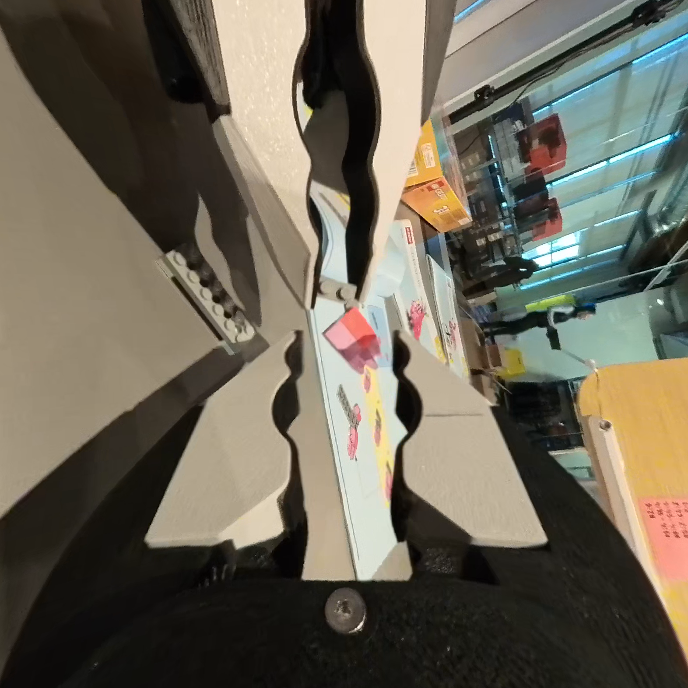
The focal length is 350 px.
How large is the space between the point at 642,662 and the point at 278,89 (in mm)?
140

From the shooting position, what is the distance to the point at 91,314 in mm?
116

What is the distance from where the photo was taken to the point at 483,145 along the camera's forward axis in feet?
11.289

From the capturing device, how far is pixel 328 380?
0.737ft

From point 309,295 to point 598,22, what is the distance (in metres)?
3.912

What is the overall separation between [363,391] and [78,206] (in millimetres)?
192

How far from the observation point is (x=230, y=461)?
0.252 feet

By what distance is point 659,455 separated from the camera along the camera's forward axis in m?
0.381

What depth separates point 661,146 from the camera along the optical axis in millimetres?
4496

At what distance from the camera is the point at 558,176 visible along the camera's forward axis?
482.2cm

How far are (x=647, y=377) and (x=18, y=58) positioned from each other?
0.569 meters

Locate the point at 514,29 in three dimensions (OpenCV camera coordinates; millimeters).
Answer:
(1302, -2369, 2835)

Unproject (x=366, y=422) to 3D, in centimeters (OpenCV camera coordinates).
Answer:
(1.6, 5.9, 25.4)

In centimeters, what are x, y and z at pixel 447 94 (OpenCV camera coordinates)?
(85.8, -203.2, 304.8)

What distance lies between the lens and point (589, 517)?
64mm

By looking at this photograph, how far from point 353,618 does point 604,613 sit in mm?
38

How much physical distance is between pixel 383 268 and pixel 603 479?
349 millimetres

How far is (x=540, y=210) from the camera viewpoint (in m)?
4.455
